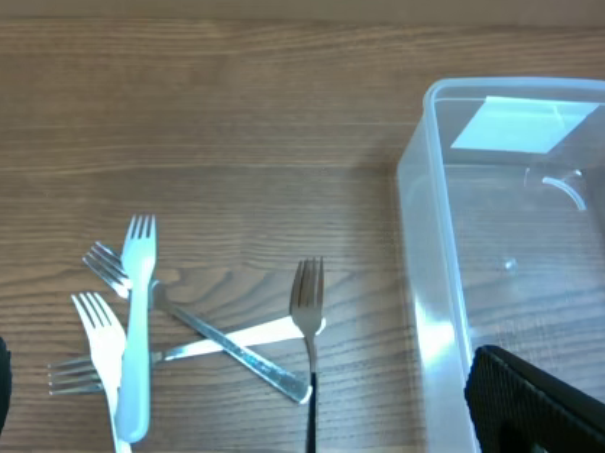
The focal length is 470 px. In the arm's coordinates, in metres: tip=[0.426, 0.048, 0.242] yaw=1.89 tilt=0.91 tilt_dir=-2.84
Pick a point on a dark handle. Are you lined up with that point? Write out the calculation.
Dark handle: at (313, 404)
Spot straight below the gripper: (229, 402)
Offset right in the image ≈ 0.058 m
Offset up in the image ≈ -0.001 m
Image right, in the arm's axes = (cos(yaw), sin(yaw)) = (cos(1.89), sin(1.89)) = (-0.314, 0.949)
Image up, in the arm's axes = (-sin(yaw), cos(yaw)) = (-0.949, -0.314)
Move = offset right · image right + offset up · image up = 0.058 · (-0.314, 0.949) + (-0.001) · (-0.949, -0.314) = (-0.017, 0.055) m
Target = tip + move = (0.426, 0.048) + (-0.017, 0.055) = (0.409, 0.103) m
Length of the move = √((-0.017)² + 0.055²) = 0.058 m
Lined up (within 0.02 m)? 0.058 ≥ 0.02, so no
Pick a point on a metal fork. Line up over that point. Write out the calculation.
Metal fork: at (306, 303)
Spot straight below the gripper: (229, 402)
Offset right in the image ≈ 0.055 m
Offset up in the image ≈ 0.068 m
Image right, in the arm's axes = (cos(yaw), sin(yaw)) = (cos(1.89), sin(1.89)) = (-0.314, 0.949)
Image up, in the arm's axes = (-sin(yaw), cos(yaw)) = (-0.949, -0.314)
Move = offset right · image right + offset up · image up = 0.055 · (-0.314, 0.949) + 0.068 · (-0.949, -0.314) = (-0.082, 0.031) m
Target = tip + move = (0.426, 0.048) + (-0.082, 0.031) = (0.344, 0.079) m
Length of the move = √((-0.082)² + 0.031²) = 0.088 m
Lined up before the move (within 0.02 m)? 0.088 ≥ 0.02, so no
